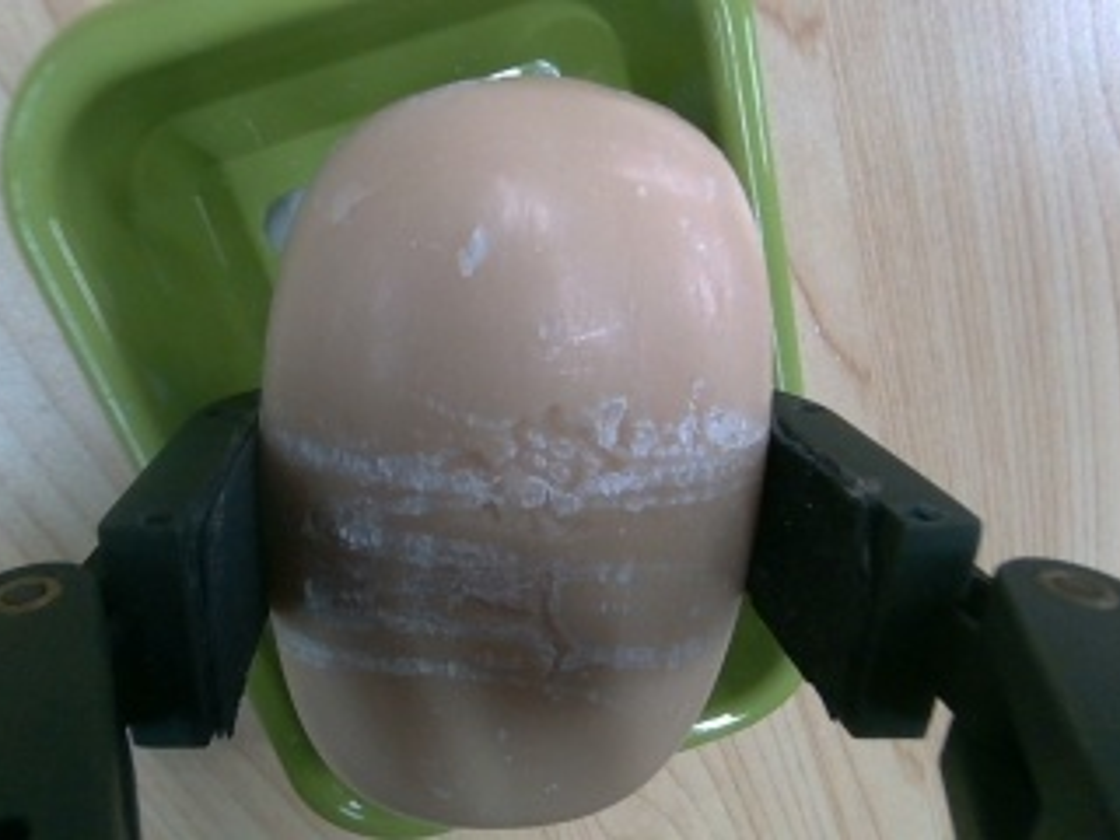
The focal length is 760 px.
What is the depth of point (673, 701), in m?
0.087
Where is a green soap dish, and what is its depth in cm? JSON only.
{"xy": [190, 99], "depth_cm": 10.4}
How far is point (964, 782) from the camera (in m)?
0.068
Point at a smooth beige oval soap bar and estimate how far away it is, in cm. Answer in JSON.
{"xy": [516, 404], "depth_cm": 7.2}
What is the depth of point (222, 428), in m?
0.086
